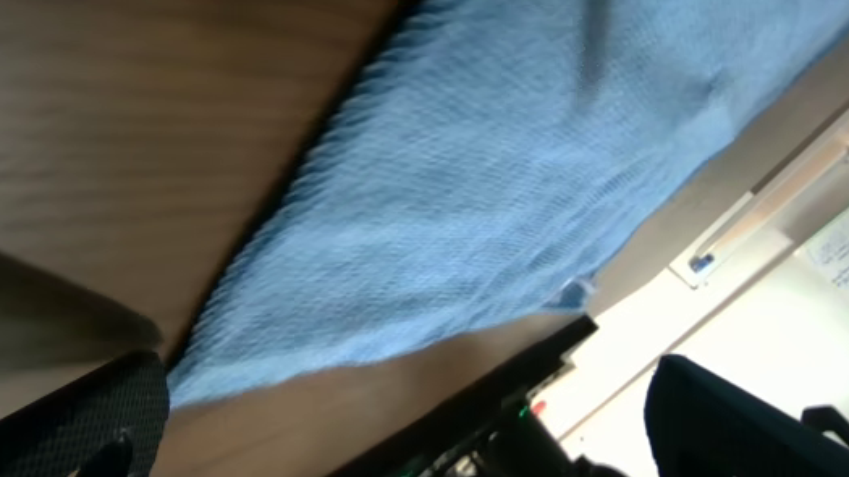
As viewed from the wrist camera, by how much is the cloth at column 529, row 144 above or below the gripper's line?
A) down 2.3 cm B) up 2.3 cm
B) up 2.3 cm
Which side would I find the cloth at column 529, row 144 on relative to my fingers, left or right?
A) right B) left
A) right
how far ahead of the gripper tips is the cloth at column 529, row 144 along its axis
A) 6.0 cm B) 3.1 cm C) 1.6 cm
A) 6.0 cm
